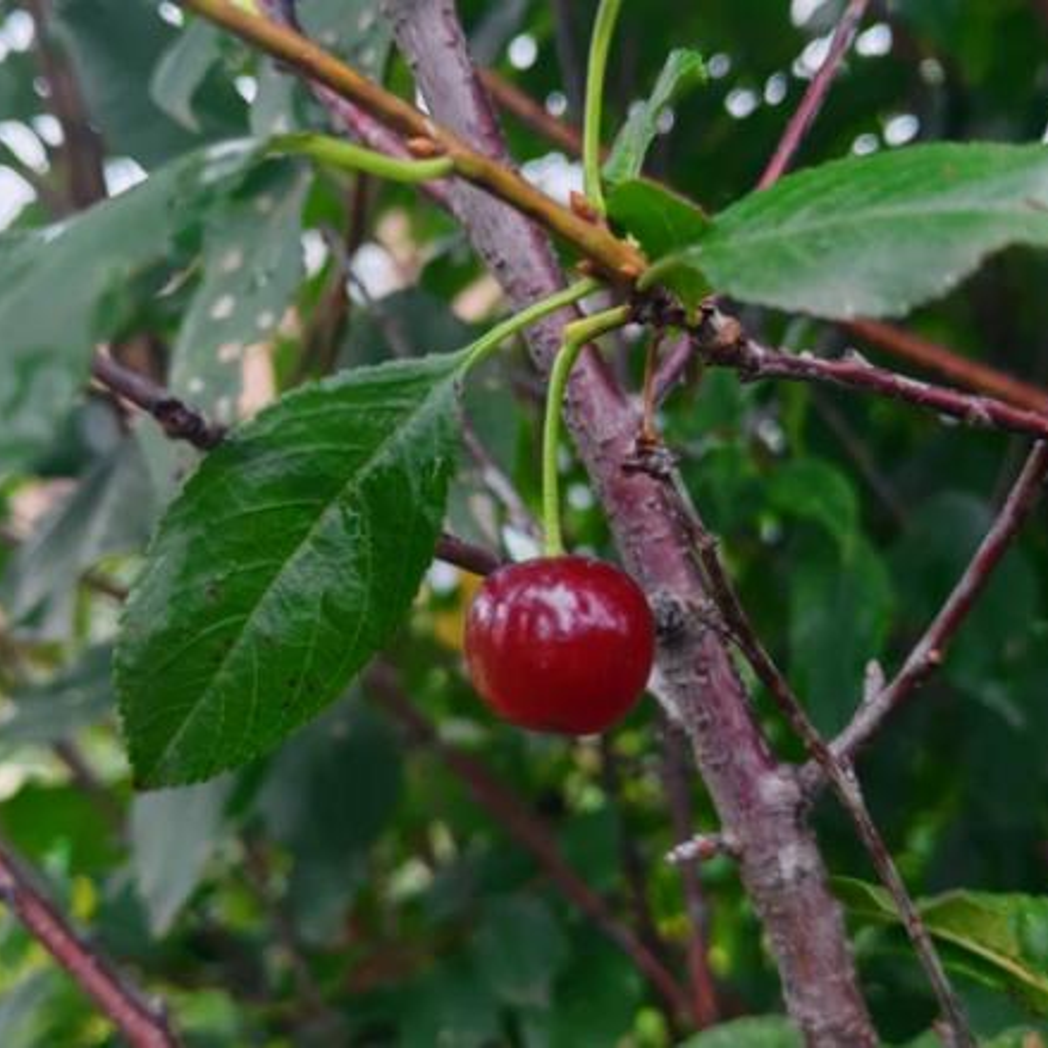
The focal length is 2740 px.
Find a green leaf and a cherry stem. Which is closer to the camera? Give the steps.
Green leaf: pixel (896, 225), depth ≈ 25.7 cm
Cherry stem: pixel (557, 418), depth ≈ 30.5 cm
Compare the depths: 25.7 < 30.5
Answer: green leaf
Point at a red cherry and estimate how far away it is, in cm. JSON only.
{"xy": [559, 643], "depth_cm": 31.0}
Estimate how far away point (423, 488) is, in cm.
30.3
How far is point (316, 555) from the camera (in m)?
0.303
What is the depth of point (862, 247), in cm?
25.6
